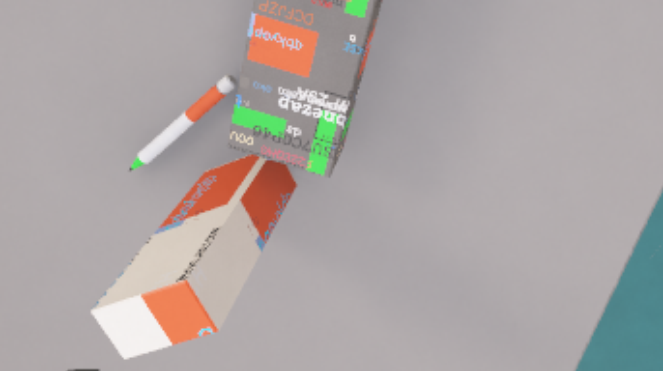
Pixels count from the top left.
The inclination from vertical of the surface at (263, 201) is 0°.
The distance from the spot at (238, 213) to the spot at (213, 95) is 3.1in.
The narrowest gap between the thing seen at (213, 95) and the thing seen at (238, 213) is 0.9in.
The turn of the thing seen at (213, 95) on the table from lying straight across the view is 43°.
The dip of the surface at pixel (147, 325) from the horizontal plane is 0°.
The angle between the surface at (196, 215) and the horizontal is 90°.
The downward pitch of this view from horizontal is 61°.
